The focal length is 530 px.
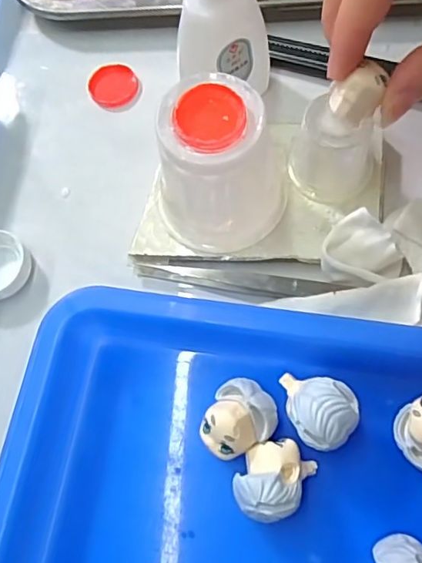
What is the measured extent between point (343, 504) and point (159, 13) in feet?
0.812

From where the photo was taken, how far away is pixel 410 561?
0.176 metres

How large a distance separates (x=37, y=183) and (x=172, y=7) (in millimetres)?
117

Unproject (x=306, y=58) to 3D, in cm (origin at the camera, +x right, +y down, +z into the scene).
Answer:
(4.9, -11.6, 26.4)

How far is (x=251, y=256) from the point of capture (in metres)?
0.231

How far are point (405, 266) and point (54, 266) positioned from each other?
15.6 cm

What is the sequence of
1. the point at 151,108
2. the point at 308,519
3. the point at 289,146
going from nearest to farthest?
the point at 308,519 < the point at 289,146 < the point at 151,108

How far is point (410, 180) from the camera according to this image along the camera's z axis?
24.4 cm

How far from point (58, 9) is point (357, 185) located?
0.613 ft

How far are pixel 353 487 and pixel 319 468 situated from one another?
0.044 ft

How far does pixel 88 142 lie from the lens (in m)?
0.267

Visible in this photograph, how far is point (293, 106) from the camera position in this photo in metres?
0.265

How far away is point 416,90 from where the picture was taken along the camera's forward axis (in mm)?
188

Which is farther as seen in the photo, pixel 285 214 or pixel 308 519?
pixel 285 214

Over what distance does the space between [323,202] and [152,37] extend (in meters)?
0.139

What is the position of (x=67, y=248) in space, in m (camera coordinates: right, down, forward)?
(-0.067, -0.016, 0.249)

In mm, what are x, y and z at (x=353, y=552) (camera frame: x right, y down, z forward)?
(50, 94, 198)

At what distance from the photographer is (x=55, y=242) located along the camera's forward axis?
0.251 m

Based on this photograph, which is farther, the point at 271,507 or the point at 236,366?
the point at 236,366

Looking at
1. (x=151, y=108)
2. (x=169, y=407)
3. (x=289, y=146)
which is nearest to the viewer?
(x=169, y=407)

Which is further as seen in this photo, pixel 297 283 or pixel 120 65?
pixel 120 65

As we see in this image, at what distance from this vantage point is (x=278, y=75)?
0.269 meters

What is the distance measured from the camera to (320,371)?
21.8cm
